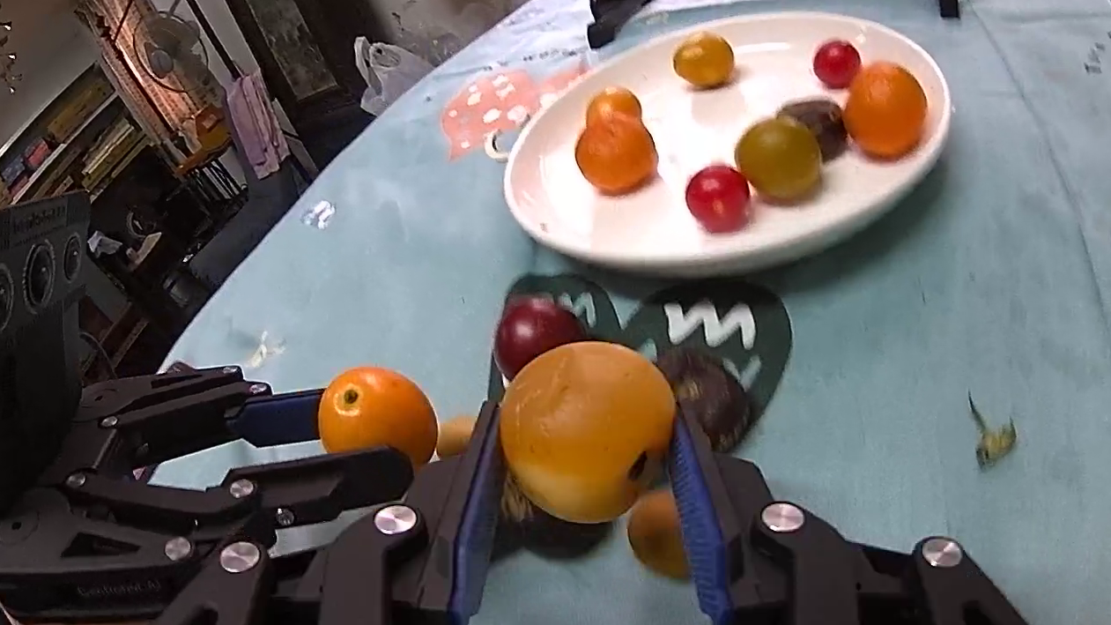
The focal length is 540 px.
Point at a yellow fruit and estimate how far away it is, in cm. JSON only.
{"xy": [586, 413], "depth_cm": 10.4}
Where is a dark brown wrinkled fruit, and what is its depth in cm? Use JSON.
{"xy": [698, 378], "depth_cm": 18.7}
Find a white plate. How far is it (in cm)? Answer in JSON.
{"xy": [644, 231], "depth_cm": 27.2}
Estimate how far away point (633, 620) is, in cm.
14.8
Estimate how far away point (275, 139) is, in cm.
172.1
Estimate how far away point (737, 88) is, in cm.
34.2
